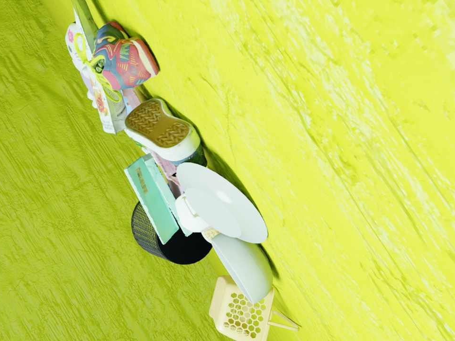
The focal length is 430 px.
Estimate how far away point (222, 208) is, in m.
0.652
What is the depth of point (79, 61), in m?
1.032
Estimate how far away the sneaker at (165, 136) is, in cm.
74.4
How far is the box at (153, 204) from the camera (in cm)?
91.4
